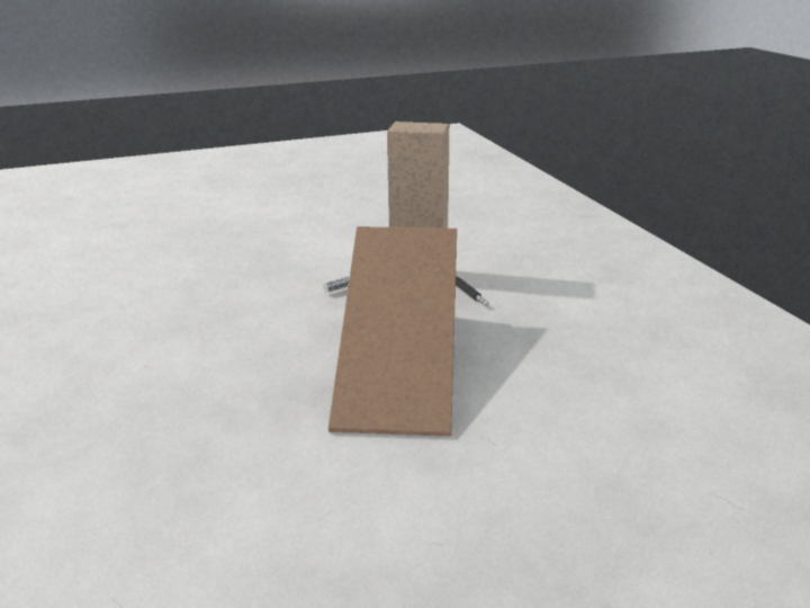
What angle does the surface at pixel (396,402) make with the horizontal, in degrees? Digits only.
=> 24
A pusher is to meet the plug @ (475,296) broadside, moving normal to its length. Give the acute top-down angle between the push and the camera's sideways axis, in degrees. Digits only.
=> 25
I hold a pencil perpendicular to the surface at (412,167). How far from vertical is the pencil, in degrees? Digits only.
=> 90
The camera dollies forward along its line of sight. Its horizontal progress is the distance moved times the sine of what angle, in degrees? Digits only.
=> 63
